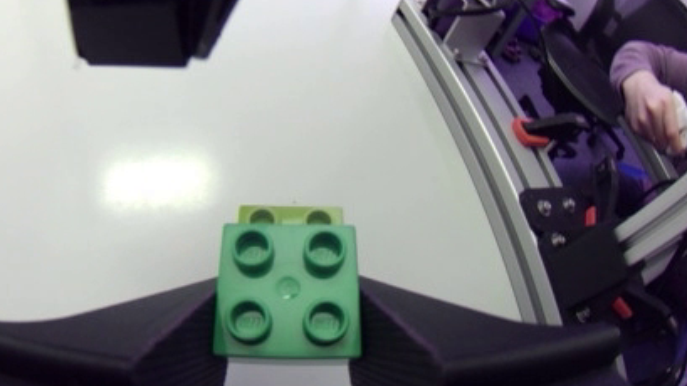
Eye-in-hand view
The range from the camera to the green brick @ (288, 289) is 8.5 centimeters.
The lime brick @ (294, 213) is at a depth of 10.9 centimeters.
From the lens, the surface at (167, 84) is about 27.5 centimeters away.
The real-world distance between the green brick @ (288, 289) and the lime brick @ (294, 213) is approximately 2.9 centimeters.
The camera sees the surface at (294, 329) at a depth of 8.0 centimeters.
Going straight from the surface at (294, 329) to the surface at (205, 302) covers 2.0 centimeters.
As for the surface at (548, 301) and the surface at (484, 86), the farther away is the surface at (484, 86).
